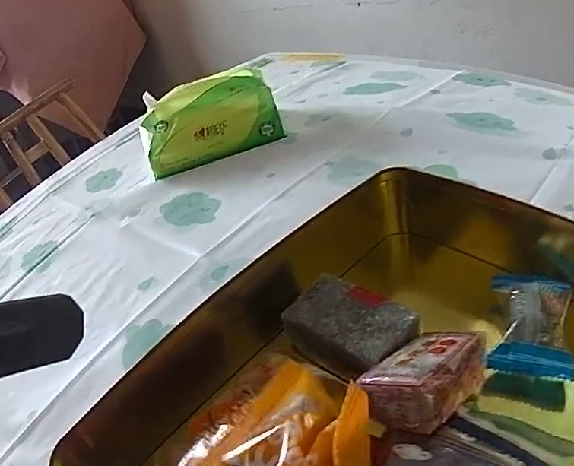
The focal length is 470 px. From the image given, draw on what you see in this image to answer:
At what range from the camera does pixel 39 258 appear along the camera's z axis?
41.0 cm

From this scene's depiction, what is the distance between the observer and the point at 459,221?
0.243 m

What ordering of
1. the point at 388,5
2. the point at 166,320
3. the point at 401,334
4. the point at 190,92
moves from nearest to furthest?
the point at 401,334
the point at 166,320
the point at 190,92
the point at 388,5

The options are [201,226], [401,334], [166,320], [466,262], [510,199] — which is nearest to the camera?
[401,334]

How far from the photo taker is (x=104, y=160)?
56.5 cm

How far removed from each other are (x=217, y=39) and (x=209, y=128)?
163.3 centimetres

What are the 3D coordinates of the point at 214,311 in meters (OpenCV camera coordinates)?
(-0.033, 0.034, 0.206)

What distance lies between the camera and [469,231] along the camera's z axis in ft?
0.789

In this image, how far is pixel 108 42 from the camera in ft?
6.738

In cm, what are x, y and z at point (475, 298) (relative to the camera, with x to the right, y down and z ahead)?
(9.9, 3.2, 23.0)

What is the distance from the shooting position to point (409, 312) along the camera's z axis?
19.9cm

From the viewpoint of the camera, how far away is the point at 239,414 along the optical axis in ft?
0.550

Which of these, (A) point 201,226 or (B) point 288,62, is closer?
(A) point 201,226

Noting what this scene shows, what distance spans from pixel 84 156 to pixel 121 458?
0.532 metres

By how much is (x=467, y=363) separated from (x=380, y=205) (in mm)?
119

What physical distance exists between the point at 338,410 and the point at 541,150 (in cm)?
29.7

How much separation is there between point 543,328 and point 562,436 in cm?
4.9

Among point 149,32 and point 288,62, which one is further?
point 149,32

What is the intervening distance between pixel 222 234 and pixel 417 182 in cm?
15.1

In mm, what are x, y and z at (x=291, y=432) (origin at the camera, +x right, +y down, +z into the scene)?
(1, 65, 143)

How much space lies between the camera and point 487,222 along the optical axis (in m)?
0.229

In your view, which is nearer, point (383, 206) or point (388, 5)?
point (383, 206)

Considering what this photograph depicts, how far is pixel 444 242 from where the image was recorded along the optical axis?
10.10 inches
